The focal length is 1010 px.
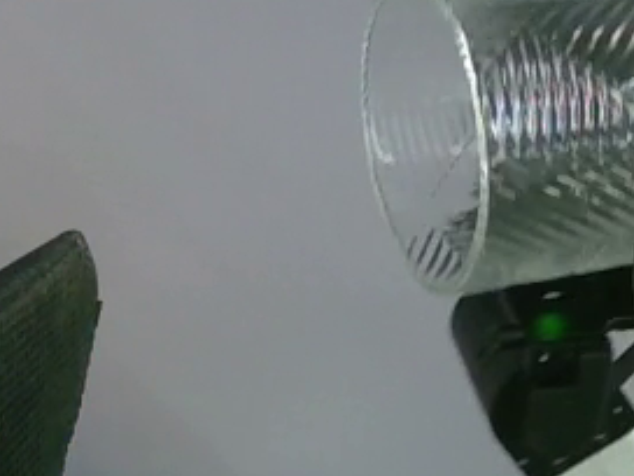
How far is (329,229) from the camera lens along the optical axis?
825 mm

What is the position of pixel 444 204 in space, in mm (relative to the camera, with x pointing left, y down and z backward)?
(-25, -7, -196)

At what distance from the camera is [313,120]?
79.7 cm

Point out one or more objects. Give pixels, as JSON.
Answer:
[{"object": "held glass", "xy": [597, 115]}]

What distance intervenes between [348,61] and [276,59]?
0.186 ft

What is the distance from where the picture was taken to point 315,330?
85.4 centimetres

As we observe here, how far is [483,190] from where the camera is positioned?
18.4 centimetres

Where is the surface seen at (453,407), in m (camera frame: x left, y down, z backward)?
(-0.116, 0.140, -0.864)

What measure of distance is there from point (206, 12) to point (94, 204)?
0.18 m

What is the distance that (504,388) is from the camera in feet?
1.38

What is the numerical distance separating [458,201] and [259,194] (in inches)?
25.01

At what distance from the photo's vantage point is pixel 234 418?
88.5 centimetres

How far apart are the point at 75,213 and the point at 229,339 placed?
0.538ft

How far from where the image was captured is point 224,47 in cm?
78.5

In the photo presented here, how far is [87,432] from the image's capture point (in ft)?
2.95
